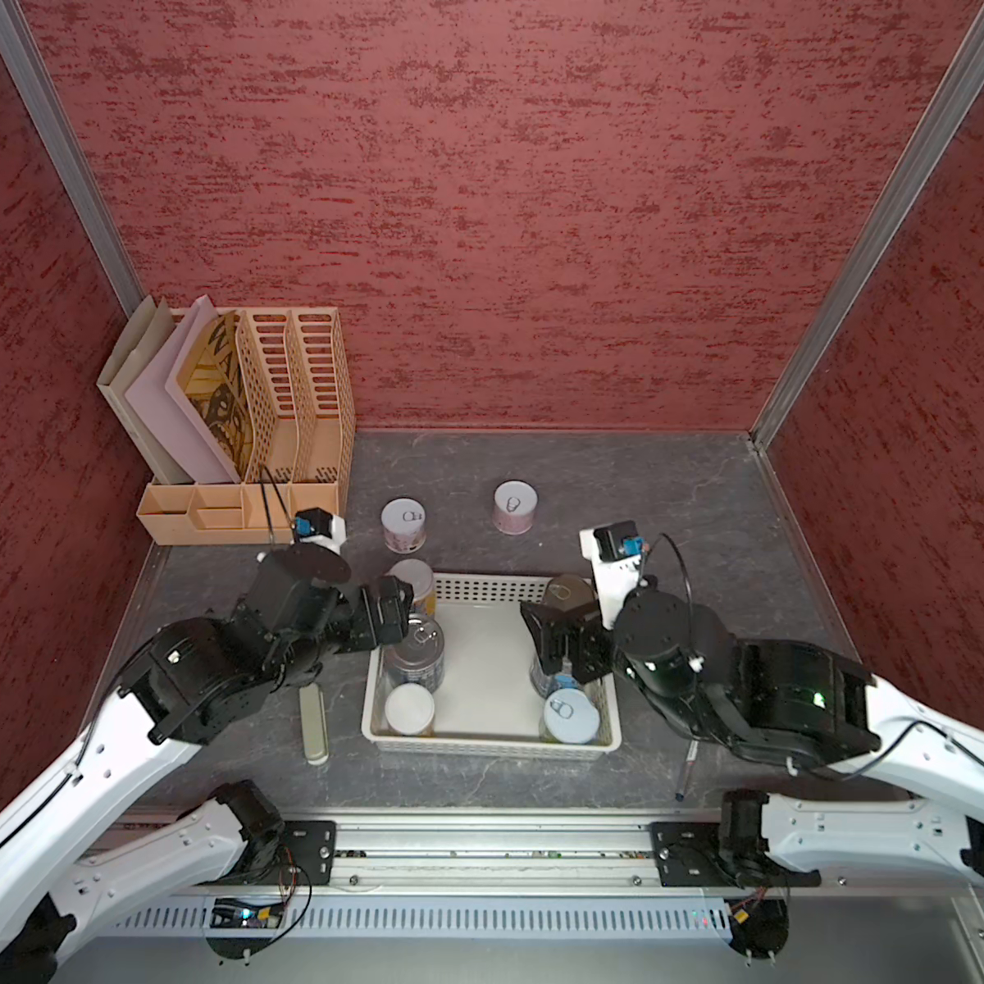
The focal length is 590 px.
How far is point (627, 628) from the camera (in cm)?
44.9
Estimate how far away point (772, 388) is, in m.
1.187
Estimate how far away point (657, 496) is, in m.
1.135
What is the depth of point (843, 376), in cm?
103.2
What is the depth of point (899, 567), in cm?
89.8
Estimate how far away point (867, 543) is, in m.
0.963
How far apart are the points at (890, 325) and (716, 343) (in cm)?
26.4
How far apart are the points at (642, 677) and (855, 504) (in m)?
0.781
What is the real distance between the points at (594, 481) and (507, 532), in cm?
21.8
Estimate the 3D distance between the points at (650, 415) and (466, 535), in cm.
48.6
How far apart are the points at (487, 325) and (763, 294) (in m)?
0.478
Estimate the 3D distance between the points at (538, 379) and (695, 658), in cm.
83.5
